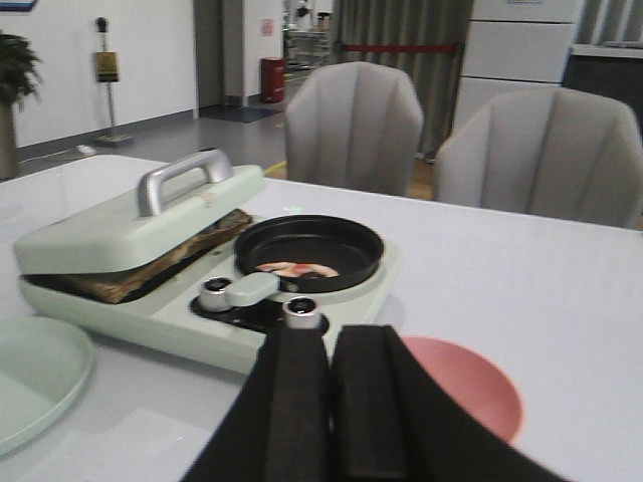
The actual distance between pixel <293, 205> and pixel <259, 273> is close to 44.2 cm.
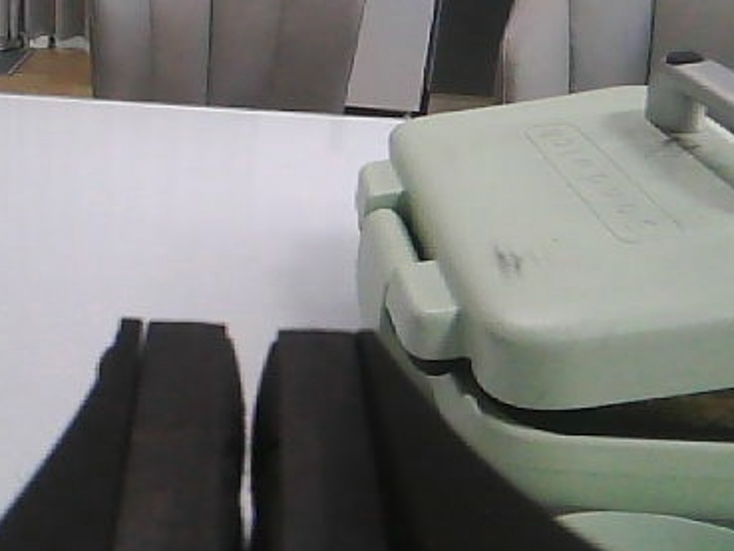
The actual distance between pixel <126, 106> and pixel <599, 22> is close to 77.8 cm.
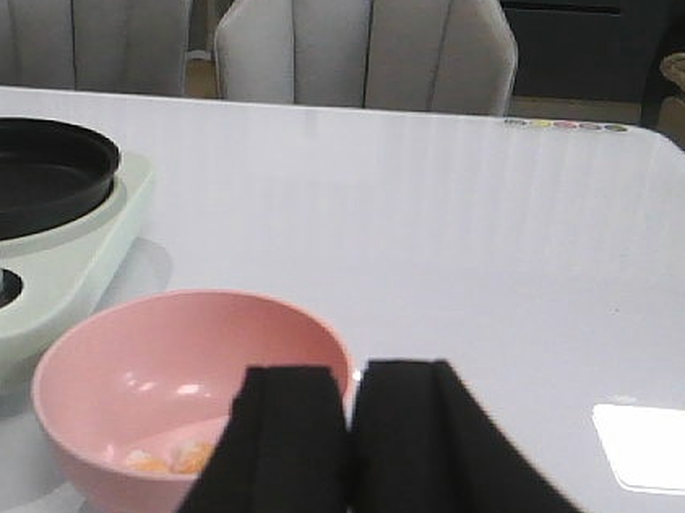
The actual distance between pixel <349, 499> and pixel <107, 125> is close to 75.6 cm.
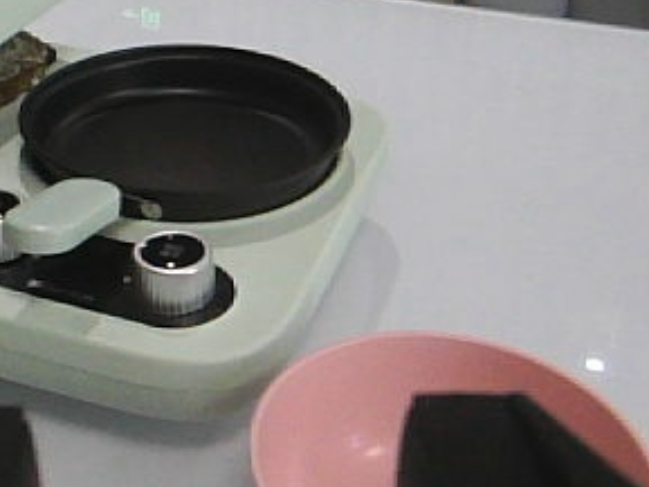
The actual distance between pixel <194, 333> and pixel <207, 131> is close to 17.8 cm.
